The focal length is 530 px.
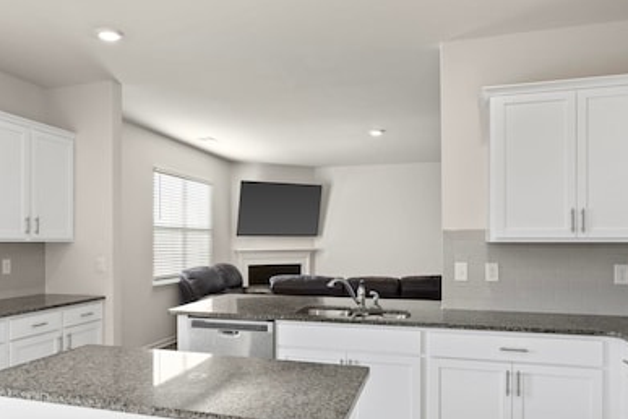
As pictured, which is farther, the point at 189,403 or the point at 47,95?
the point at 47,95

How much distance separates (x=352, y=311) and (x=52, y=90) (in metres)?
3.17

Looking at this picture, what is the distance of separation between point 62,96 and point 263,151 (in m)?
3.64

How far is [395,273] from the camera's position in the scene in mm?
9287

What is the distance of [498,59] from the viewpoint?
3639mm

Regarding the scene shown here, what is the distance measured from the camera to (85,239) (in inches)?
168

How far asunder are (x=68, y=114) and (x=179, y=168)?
2.54 meters

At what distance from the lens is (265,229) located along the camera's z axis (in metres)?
8.70

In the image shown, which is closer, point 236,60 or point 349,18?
point 349,18

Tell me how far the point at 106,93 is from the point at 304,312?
2472 mm

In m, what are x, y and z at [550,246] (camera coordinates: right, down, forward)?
(1.47, 0.24, 3.52)

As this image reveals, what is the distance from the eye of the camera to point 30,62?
3.78 meters

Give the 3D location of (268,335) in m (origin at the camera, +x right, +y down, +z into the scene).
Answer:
(-0.29, 0.79, 3.31)

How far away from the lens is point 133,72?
4081 mm

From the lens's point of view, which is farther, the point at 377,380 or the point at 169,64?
the point at 169,64

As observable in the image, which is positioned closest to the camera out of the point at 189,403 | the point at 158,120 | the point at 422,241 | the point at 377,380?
the point at 189,403

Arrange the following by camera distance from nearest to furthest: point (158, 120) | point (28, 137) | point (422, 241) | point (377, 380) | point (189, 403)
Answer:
point (189, 403) < point (377, 380) < point (28, 137) < point (158, 120) < point (422, 241)

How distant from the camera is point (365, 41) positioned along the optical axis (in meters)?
3.66

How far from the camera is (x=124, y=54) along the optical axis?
370 centimetres

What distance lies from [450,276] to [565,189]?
879 millimetres

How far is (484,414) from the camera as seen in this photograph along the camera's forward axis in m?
3.03

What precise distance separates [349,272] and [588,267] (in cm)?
605

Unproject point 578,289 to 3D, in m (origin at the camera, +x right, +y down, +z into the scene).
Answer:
(1.61, 0.50, 3.47)
